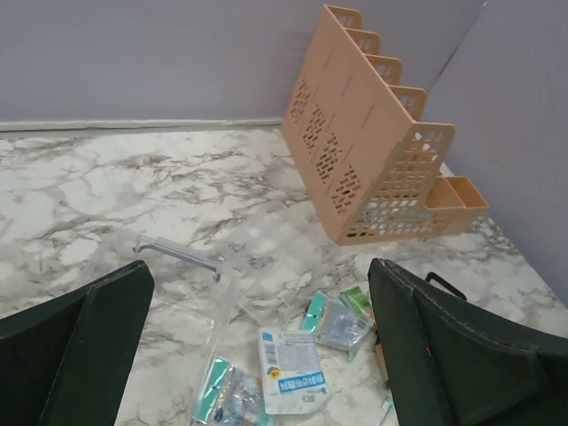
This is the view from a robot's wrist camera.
From the point at (399,73), how far is the packet at (294,371), in cm? Answer in a sentence.
Answer:
The distance is about 49.8 cm.
What's the depth to the packet at (294,371), in cm? Answer in a sentence.
Answer:
It's roughly 49.5 cm from the lens.
Camera distance of the point at (95,53), in cm? Answer in a sentence.
Answer:
It's roughly 62.4 cm from the lens.
Estimate the distance from the camera to the point at (174,316). [cm] Tell me briefly.
Answer:
Depth: 52.1 cm.
Estimate how far from the lens the point at (399,73) is. [cm] Tell me briefly.
Answer:
Approximately 64.9 cm.
